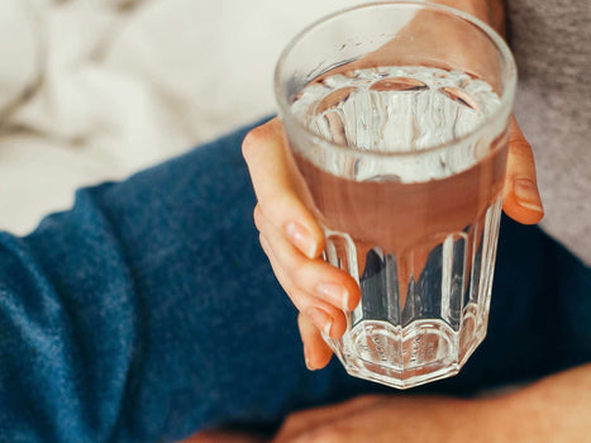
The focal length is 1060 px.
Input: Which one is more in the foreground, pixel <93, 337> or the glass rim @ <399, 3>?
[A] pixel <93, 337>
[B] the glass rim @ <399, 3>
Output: [B]
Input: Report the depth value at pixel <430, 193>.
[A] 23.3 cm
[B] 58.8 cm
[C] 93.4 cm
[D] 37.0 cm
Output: [D]
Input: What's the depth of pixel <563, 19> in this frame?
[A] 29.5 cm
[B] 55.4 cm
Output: [B]
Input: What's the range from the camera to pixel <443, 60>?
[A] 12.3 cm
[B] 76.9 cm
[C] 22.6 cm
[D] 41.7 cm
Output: [D]
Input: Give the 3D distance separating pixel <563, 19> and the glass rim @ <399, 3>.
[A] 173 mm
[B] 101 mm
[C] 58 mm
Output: [A]
